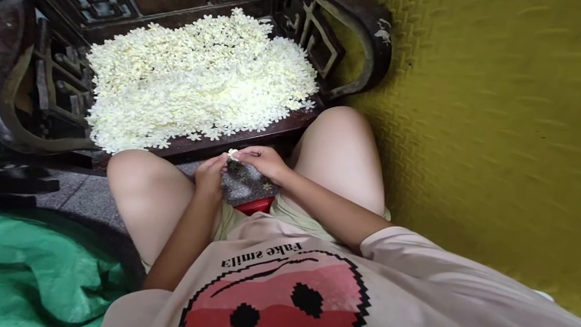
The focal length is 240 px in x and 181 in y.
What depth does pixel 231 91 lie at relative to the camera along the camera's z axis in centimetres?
50.0

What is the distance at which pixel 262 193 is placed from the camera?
33.66 inches

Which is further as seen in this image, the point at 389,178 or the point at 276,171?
the point at 389,178

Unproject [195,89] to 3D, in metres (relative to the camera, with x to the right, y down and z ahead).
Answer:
(-0.198, -0.204, 0.461)

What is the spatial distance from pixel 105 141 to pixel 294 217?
0.463 meters

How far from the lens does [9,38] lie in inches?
12.29

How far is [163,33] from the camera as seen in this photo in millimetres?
549

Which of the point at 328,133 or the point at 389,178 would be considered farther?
the point at 389,178

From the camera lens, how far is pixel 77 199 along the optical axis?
0.776 metres

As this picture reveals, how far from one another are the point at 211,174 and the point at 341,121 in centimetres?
27.2

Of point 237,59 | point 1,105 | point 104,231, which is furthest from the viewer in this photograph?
point 104,231

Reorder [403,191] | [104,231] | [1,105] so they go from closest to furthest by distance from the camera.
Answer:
[1,105] → [403,191] → [104,231]

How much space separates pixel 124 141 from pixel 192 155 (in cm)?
40.0

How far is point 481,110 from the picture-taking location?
30.4 centimetres

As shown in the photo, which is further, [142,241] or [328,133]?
[328,133]

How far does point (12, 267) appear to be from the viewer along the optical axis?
453 mm

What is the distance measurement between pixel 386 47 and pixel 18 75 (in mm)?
579

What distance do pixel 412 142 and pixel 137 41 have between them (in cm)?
69.9

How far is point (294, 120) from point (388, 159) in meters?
0.230

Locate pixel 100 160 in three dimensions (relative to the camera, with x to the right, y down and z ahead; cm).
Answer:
(-43.9, -0.8, 49.1)

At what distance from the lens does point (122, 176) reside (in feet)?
1.226

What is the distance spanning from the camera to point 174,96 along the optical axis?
448 millimetres

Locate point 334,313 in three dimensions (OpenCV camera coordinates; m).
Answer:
(0.031, 0.155, 0.214)
